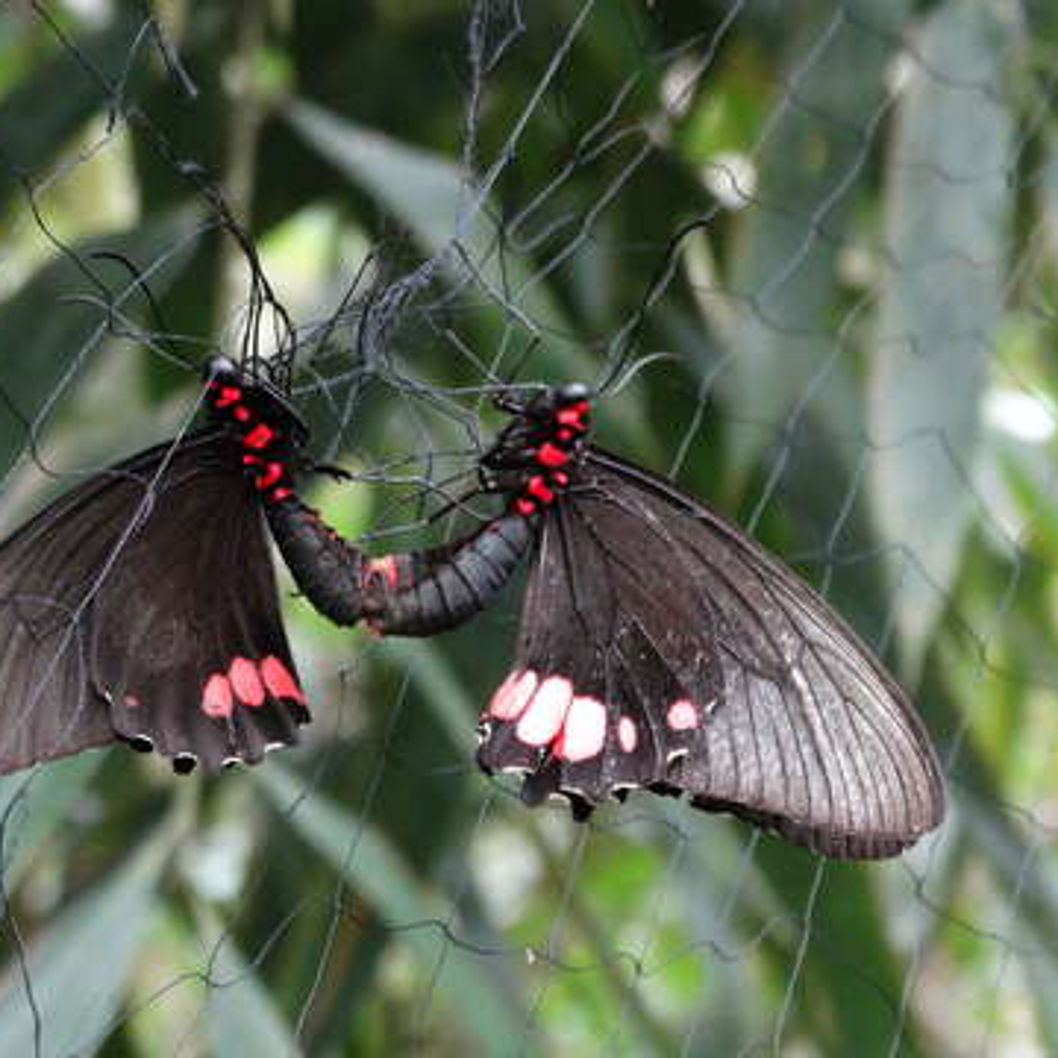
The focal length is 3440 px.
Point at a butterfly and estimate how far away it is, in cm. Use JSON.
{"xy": [648, 650], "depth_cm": 30.5}
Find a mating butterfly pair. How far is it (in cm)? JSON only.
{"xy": [568, 703], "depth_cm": 30.0}
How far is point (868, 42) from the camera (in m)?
0.443
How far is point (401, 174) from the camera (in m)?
0.404
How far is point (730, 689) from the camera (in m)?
0.307
